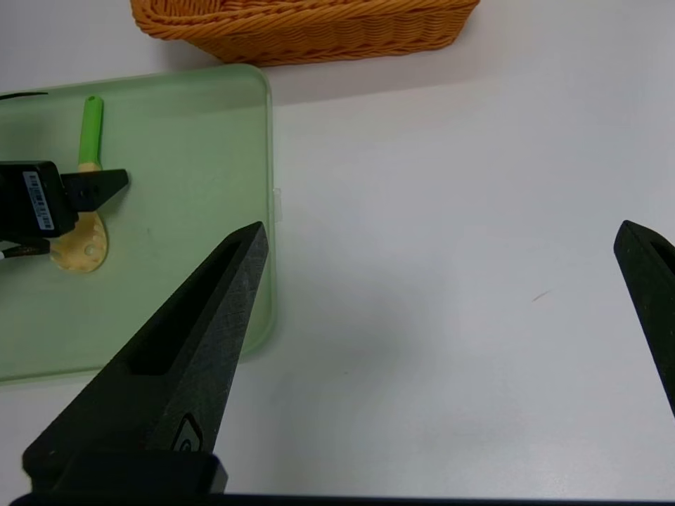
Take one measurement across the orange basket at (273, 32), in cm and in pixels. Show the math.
Physical span ≈ 25.4 cm
Opposite edges: (145, 33), (458, 33)
Span in the image = 458 − 145 = 313 px
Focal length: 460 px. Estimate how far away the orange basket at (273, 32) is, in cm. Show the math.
Distance from the camera = focal length × physical span / span in the image = 460 × 25.4 / 313 = 37.3 cm
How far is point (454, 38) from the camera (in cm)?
41.8
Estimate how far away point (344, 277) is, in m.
0.359
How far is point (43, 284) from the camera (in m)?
0.368
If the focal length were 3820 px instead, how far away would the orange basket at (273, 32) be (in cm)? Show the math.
Distance from the camera = focal length × physical span / span in the image = 3820 × 25.4 / 313 = 310.0 cm
